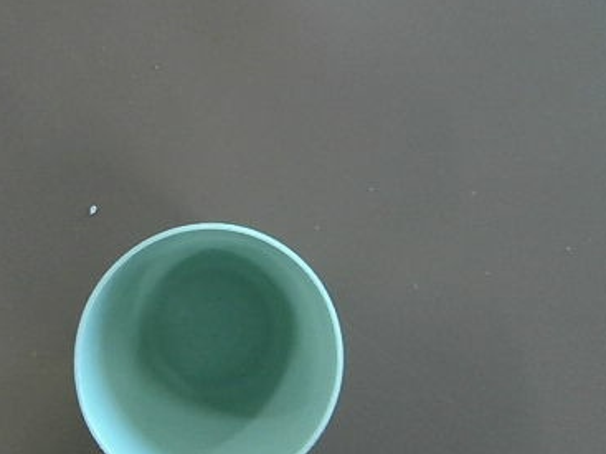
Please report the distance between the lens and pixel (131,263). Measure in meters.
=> 0.234 m or so.
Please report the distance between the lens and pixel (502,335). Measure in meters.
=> 0.314 m or so.
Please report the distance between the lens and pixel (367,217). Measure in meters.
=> 0.311 m or so.
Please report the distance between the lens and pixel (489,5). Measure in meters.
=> 0.319 m or so.
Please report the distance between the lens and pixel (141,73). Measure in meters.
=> 0.304 m or so.
